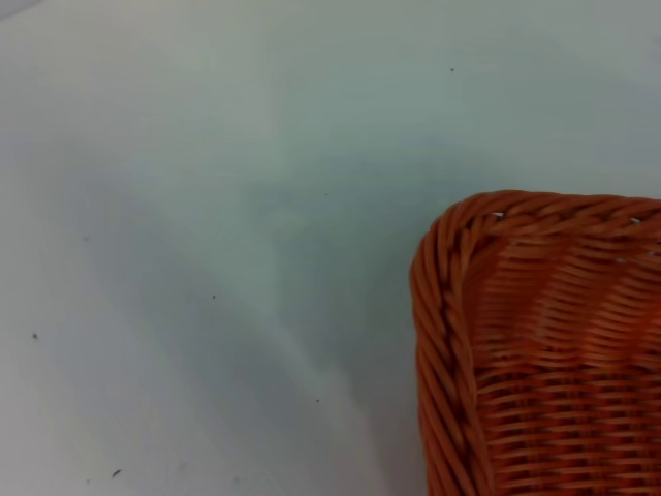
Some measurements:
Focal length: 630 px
**Where along the depth axis is point column 310, row 110, counting from the camera (cm)?**
31

**How far back from the lens is the table at column 207, row 207 (cm)?**
28

**which of point column 646, row 33 and point column 310, row 332 does the camera see from farther away**
point column 646, row 33

**Is point column 407, row 168 nearer to the camera than point column 43, row 314, or the other way round?**
point column 43, row 314

**please estimate depth for point column 41, row 27
Report lengths in cm.**
31

